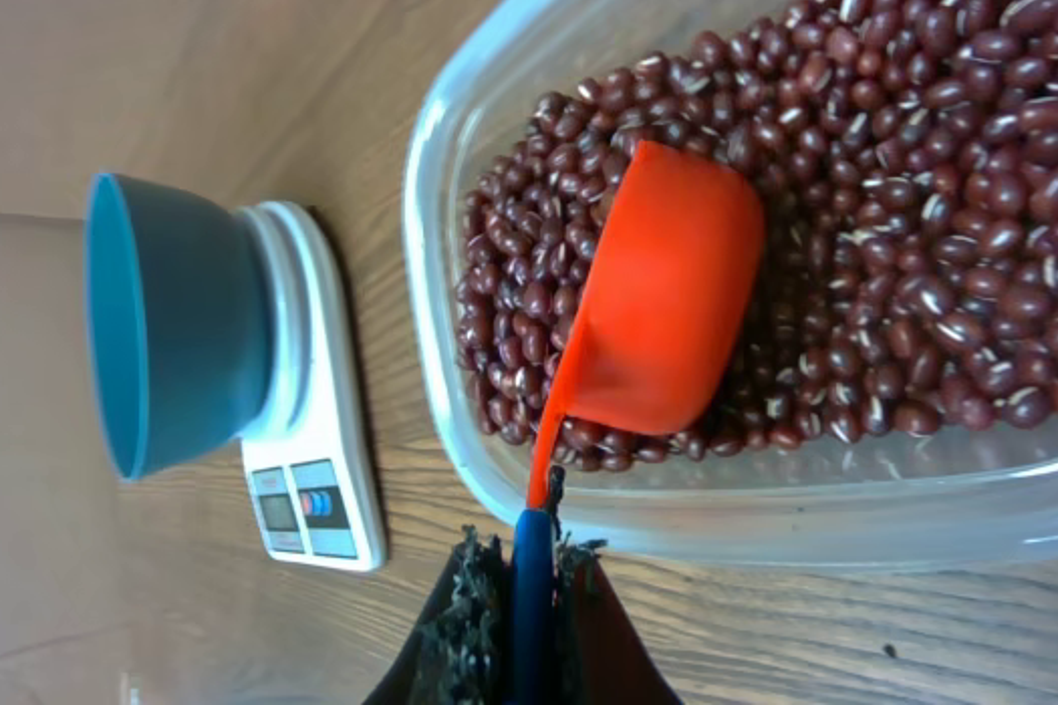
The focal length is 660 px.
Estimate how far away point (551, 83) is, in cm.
15.4
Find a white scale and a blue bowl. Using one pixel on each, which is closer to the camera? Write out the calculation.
White scale: at (305, 460), depth ~ 36.8 cm
Blue bowl: at (176, 299), depth ~ 29.9 cm
Compare the depths: 29.9 < 36.8
Answer: blue bowl
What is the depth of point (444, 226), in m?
0.171
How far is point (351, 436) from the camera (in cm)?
34.3
